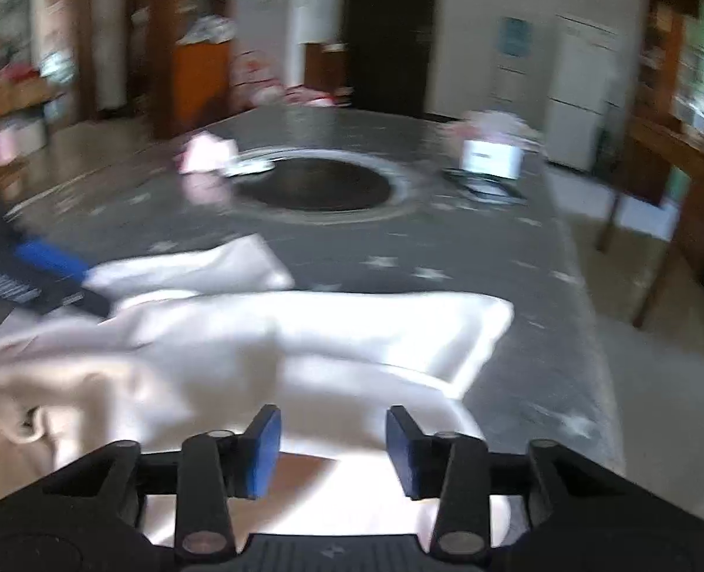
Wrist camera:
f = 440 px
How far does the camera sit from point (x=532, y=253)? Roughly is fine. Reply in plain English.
Roughly 441 millimetres from the viewpoint.

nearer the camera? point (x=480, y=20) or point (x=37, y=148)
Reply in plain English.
It looks like point (x=37, y=148) is nearer.

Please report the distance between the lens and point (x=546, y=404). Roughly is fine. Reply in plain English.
Looks like 255 millimetres.

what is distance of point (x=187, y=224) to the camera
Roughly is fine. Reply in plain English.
The depth is 430 millimetres.

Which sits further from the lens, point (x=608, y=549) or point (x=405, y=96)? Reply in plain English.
Point (x=405, y=96) is deeper.

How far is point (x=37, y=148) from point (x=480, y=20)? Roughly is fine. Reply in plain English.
Best guess: 4333 millimetres.

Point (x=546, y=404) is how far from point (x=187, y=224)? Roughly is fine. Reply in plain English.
Estimated: 373 millimetres.

